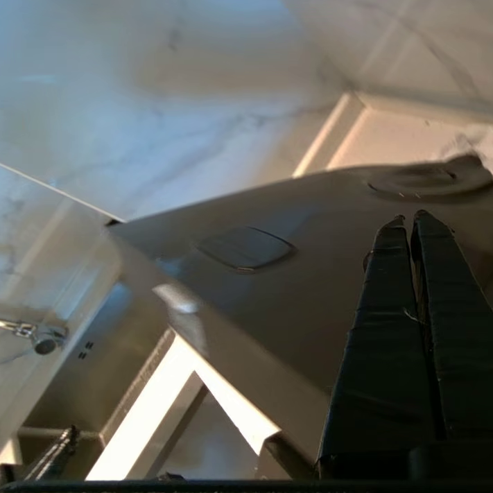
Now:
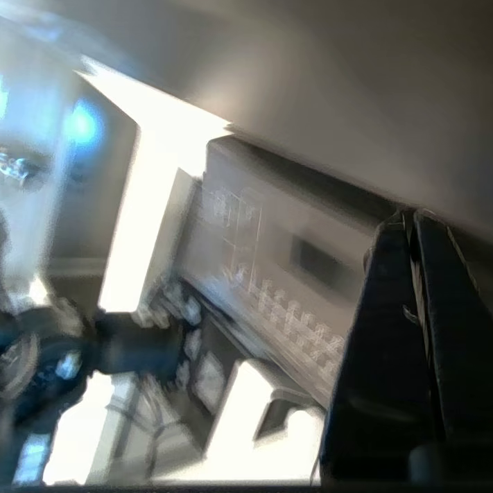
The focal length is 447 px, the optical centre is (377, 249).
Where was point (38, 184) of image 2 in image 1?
[50, 347]
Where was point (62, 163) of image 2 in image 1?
[80, 333]
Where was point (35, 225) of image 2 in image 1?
[29, 389]
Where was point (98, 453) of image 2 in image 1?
out of view
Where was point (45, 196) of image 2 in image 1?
[55, 360]
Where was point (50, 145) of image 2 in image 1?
[74, 322]
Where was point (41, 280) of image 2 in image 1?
[13, 445]
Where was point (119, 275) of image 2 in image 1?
[107, 462]
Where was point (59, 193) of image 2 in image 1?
[63, 363]
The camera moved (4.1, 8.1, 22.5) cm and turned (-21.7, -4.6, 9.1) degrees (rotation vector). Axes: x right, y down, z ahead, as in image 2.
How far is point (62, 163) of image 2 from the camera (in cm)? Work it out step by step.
Match in image 1: (80, 333)
Lens distortion: small
Without the rotation = (80, 333) rotated by (21.7, 4.6, -9.1) degrees = (136, 203)
Shift in x = 136 - 62 = 74 px
Pixels from centre = 136 - 377 = -241 px
Depth = (focal length * move right - pixels from centre * move ahead) / shift = (447 * 4.1 - (-241) * 22.5) / 74 = (1832.7 - (-5422.5)) / 74 = 7255.2 / 74 = 98.0 cm
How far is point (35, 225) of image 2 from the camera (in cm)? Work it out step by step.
Match in image 1: (29, 389)
Lens distortion: small
Without the rotation = (29, 389) rotated by (21.7, 4.6, -9.1) degrees = (112, 258)
Shift in x = 112 - 35 = 77 px
Pixels from centre = 112 - 377 = -265 px
Depth = (focal length * move right - pixels from centre * move ahead) / shift = (447 * 4.1 - (-265) * 22.5) / 77 = (1832.7 - (-5962.5)) / 77 = 7795.2 / 77 = 101.2 cm
